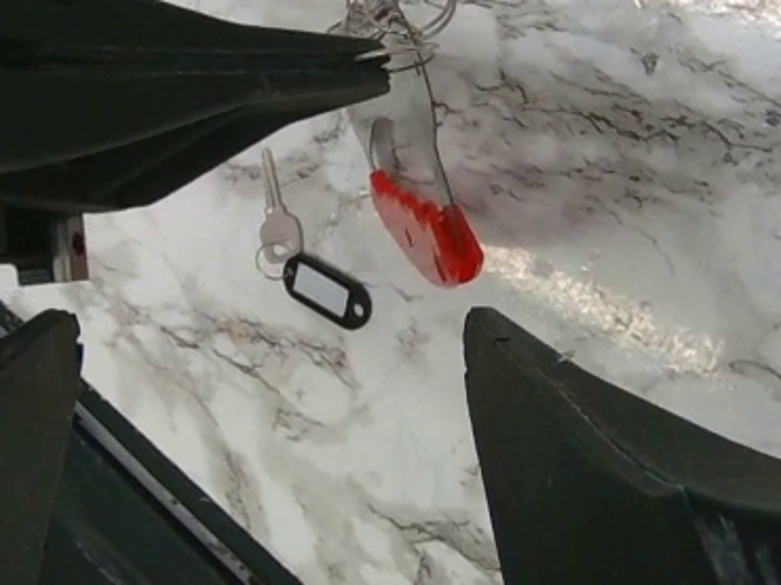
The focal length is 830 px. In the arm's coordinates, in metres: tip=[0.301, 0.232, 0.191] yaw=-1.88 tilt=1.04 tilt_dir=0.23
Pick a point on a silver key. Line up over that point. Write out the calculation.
Silver key: at (283, 235)
Going straight down, the gripper lands at: (625, 256)
Offset right in the image: about -0.156 m
Offset up in the image: about 0.003 m
Image right, in the arm's axes = (cos(yaw), sin(yaw)) = (cos(-1.88), sin(-1.88)) = (-0.304, -0.953)
Image up, in the arm's axes = (-sin(yaw), cos(yaw)) = (0.953, -0.304)
Move = offset right * image right + offset up * image up = -0.156 * (-0.304, -0.953) + 0.003 * (0.953, -0.304) = (0.050, 0.148) m
Goal = tip + move = (0.301, 0.232) + (0.050, 0.148) = (0.351, 0.380) m
Distance to move = sqrt(0.050^2 + 0.148^2) = 0.156 m
Lined up already (within 0.02 m)? 0.156 >= 0.02, so no
